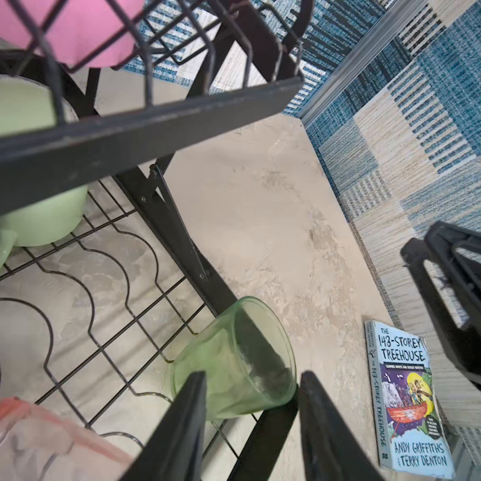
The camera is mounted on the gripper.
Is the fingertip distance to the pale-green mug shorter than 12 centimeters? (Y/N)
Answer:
N.
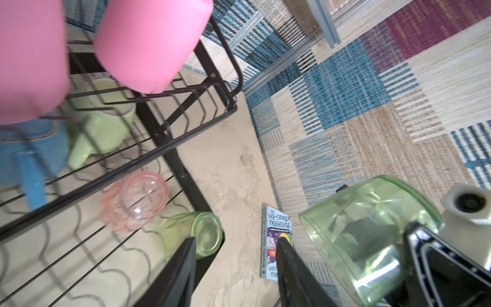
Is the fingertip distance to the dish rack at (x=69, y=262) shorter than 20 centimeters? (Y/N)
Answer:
N.
